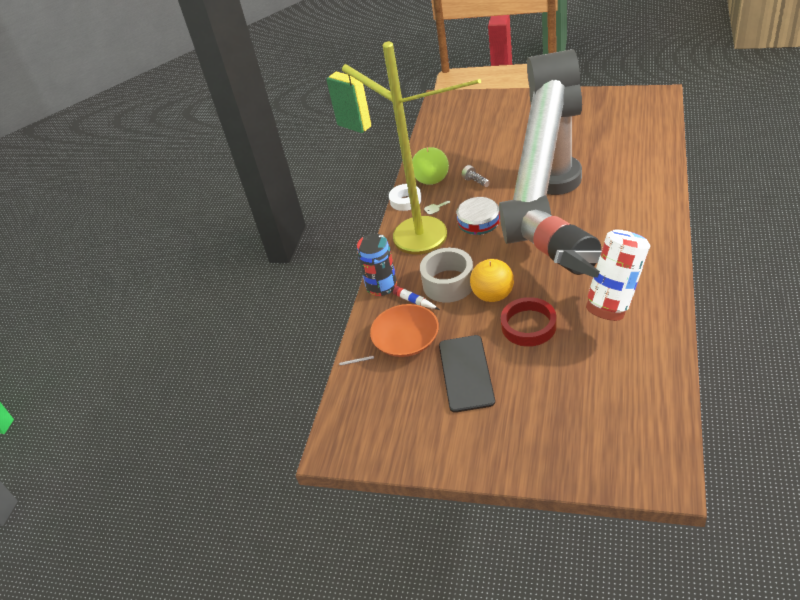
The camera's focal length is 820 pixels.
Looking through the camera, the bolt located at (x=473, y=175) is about 1.7 m away.
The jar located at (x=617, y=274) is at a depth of 1.3 m.
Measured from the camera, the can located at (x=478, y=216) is 1.6 m away.
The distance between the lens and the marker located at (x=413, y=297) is 1.5 m.
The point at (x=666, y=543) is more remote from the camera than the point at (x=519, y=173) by 0.5 m.
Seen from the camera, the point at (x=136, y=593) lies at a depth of 2.2 m.
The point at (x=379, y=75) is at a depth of 3.9 m.
